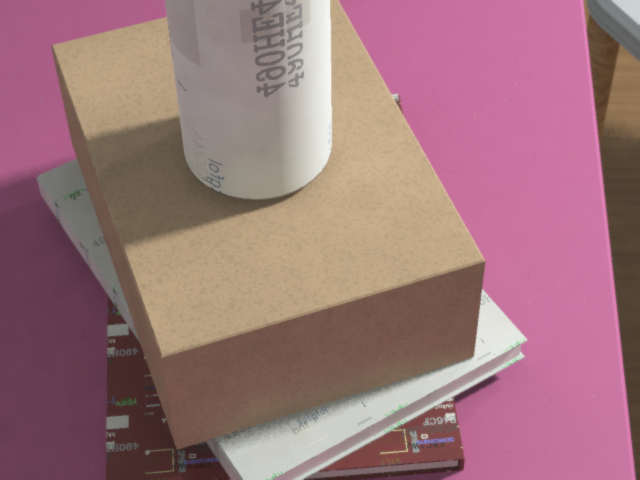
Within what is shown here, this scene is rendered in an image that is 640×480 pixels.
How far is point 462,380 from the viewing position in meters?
0.650

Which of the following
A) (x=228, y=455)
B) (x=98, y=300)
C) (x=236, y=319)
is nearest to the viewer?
(x=236, y=319)

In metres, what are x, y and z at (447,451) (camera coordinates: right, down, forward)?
(0.057, 0.095, 0.633)

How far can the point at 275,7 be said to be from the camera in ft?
1.743

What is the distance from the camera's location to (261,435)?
62.3 centimetres

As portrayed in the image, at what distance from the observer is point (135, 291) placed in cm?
59.7

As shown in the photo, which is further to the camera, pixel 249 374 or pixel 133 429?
pixel 133 429

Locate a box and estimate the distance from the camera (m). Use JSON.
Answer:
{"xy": [275, 266], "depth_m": 0.593}

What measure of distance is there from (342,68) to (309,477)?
0.192 m

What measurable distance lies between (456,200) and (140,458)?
0.731ft

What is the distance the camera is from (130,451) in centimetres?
63.6

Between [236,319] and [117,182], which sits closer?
[236,319]

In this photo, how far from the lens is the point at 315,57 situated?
56.7 cm

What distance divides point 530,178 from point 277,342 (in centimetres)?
22.6

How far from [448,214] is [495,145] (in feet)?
0.554

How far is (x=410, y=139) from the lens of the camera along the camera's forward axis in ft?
2.097

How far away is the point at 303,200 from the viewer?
2.023 feet

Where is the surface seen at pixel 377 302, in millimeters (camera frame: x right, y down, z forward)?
(24, 26, 589)
